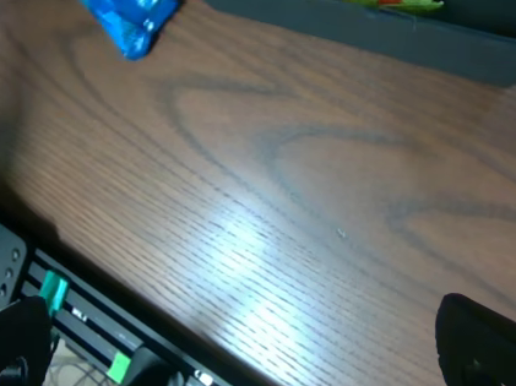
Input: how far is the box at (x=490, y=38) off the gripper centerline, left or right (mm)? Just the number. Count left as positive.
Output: -110
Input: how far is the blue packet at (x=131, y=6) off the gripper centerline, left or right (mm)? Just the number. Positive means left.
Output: 85
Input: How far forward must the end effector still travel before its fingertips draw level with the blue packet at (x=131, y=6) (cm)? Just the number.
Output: 26.6
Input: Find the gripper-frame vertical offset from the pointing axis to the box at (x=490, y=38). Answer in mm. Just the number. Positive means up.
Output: 57
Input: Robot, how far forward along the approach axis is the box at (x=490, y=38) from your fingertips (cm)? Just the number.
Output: 11.2
